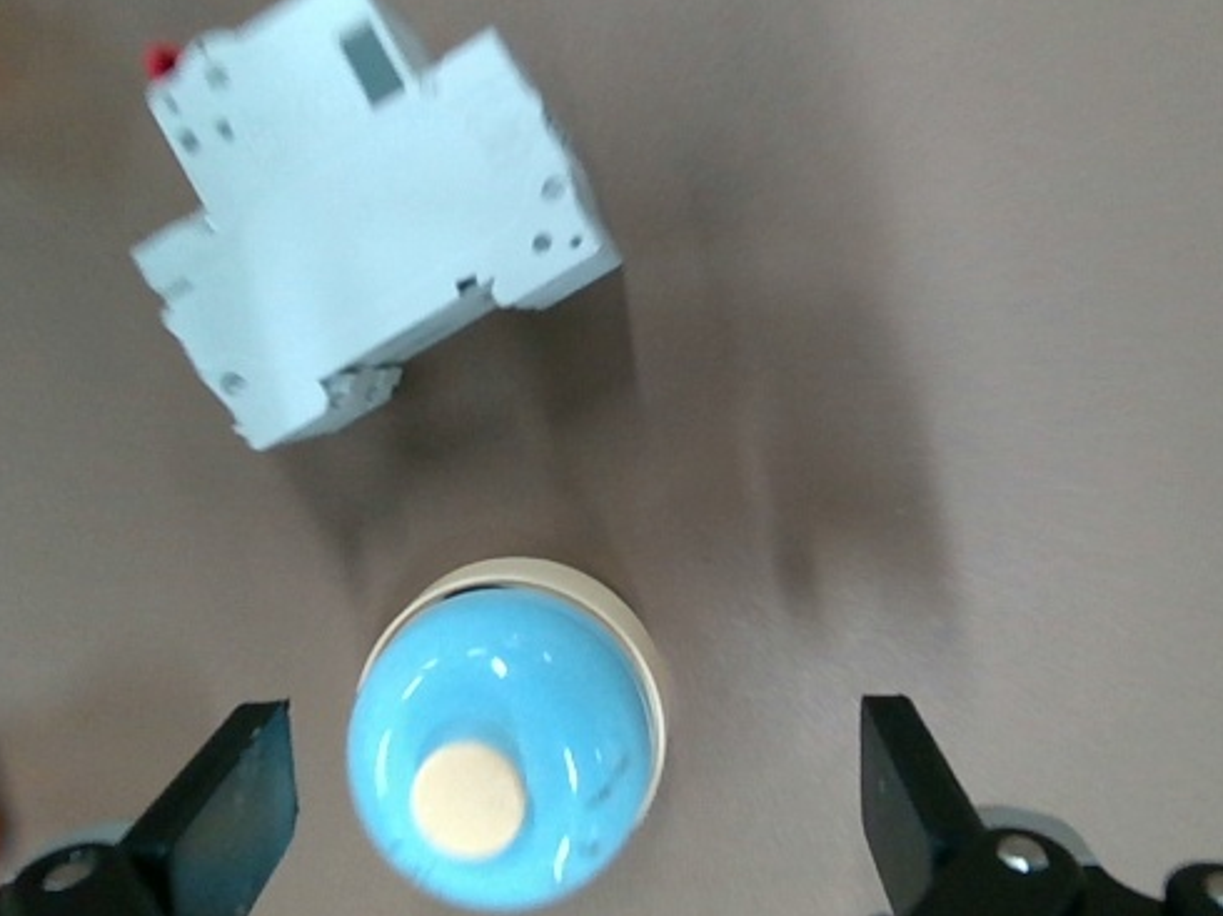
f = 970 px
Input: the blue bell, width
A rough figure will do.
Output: In reality, the blue bell is 58 mm wide.
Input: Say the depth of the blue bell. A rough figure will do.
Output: The blue bell is at a depth of 165 mm.
